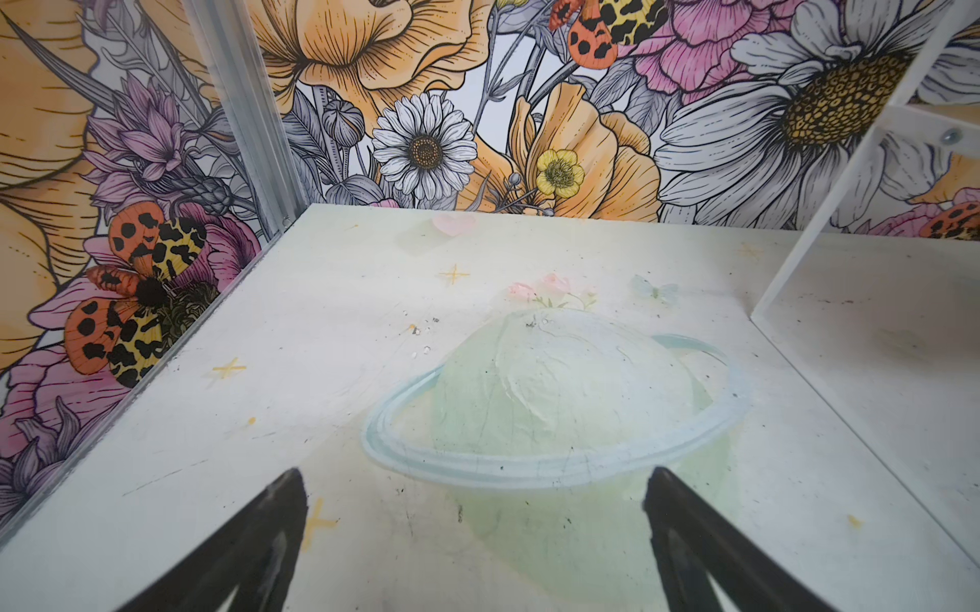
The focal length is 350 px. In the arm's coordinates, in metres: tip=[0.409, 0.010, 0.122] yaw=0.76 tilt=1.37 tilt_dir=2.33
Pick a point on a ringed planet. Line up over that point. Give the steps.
Ringed planet: pixel (557, 413)
Spot straight below the gripper: (473, 604)
Offset right in the picture ≈ 0.057 m
Offset up in the picture ≈ 0.093 m
Picture right, in the arm's axes = (cos(yaw), sin(yaw)) = (cos(0.76), sin(0.76)) = (0.725, 0.689)
Picture up, in the arm's axes = (-sin(yaw), cos(yaw)) = (-0.689, 0.725)
Move = offset right · picture right + offset up · picture up = 0.057 · (0.725, 0.689) + 0.093 · (-0.689, 0.725) = (-0.023, 0.107) m
New position = tip + move = (0.409, 0.010) + (-0.023, 0.107) = (0.386, 0.117) m
Distance to move = √((-0.023)² + 0.107²) = 0.109 m
Already lined up (within 0.02 m)? 0.109 ≥ 0.02, so no
